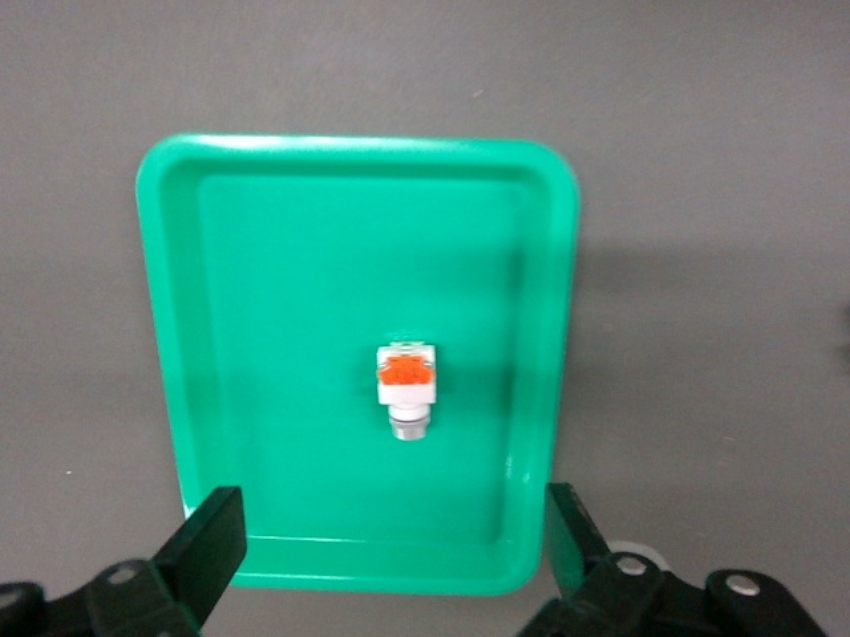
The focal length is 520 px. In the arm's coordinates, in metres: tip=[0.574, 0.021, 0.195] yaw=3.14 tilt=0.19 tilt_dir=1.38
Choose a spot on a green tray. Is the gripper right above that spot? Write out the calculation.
Green tray: at (302, 252)
Going straight down, the gripper lands at: (424, 334)
Offset right in the picture ≈ -0.079 m
Offset up in the picture ≈ 0.058 m
Picture right, in the arm's axes = (cos(yaw), sin(yaw)) = (cos(3.14), sin(3.14)) = (-1.000, 0.002)
Picture up, in the arm's axes = (-sin(yaw), cos(yaw)) = (-0.002, -1.000)
Move = offset right · picture right + offset up · picture up = -0.079 · (-1.000, 0.002) + 0.058 · (-0.002, -1.000) = (0.079, -0.058) m
Goal = tip + move = (0.574, 0.021) + (0.079, -0.058) = (0.653, -0.037) m
Length of the move = √(0.079² + (-0.058)²) = 0.098 m
Lined up (within 0.02 m)? 0.098 ≥ 0.02, so no
